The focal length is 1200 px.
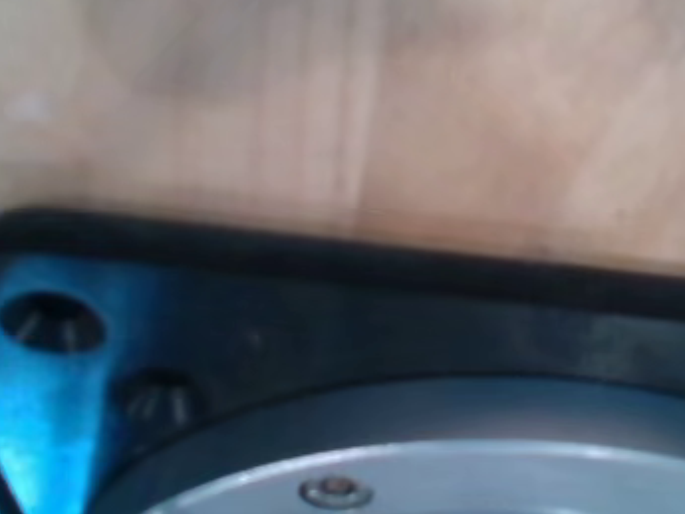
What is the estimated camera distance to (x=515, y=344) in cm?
13.7

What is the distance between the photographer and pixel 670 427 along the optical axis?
13.5cm

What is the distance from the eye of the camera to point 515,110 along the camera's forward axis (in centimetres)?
11.9

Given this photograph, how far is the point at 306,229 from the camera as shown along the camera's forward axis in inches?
5.26

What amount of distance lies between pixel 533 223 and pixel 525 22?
2.8 cm

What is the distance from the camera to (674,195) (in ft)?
0.42

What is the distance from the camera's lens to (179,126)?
12.3 cm

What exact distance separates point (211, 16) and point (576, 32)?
34 mm

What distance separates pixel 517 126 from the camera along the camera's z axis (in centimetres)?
12.0

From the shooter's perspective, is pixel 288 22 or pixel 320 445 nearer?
pixel 288 22

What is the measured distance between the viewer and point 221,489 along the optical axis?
0.14 meters

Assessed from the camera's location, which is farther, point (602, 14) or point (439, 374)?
point (439, 374)

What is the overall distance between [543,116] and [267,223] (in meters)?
0.03

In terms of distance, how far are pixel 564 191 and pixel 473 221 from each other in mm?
11

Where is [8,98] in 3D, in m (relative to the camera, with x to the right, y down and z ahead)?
(-0.033, -0.016, 0.121)

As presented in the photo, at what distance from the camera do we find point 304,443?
138 millimetres

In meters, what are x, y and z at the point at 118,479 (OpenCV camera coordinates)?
(-0.027, 0.027, 0.152)

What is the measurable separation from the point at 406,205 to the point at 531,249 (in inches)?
0.61

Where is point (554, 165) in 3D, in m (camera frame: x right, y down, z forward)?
(0.022, -0.009, 0.124)

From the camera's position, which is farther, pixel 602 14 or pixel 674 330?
pixel 674 330
